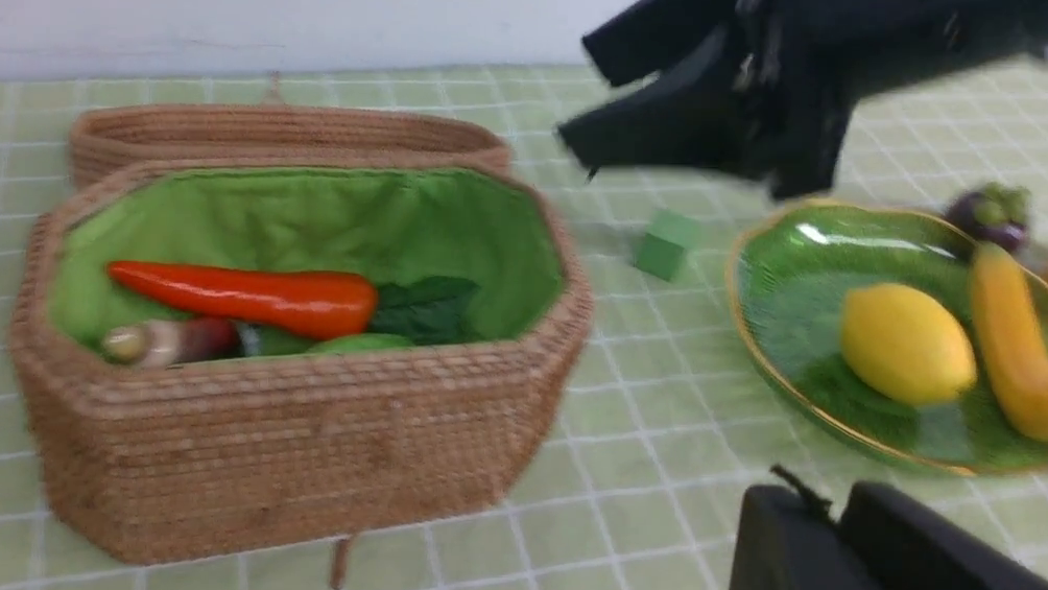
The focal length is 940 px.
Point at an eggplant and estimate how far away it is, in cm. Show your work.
Location: (986, 213)
Edges: (982, 239), (1003, 184)
Span in the image = √((1003 - 982)² + (239 - 184)²) = 59 px
True span ≈ 4.3 cm
Depth = focal length · true span / span in the image = 940 · 4.3 / 59 = 68.5 cm
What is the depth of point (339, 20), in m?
0.79
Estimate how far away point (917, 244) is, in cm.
69.5
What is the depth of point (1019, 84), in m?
0.94
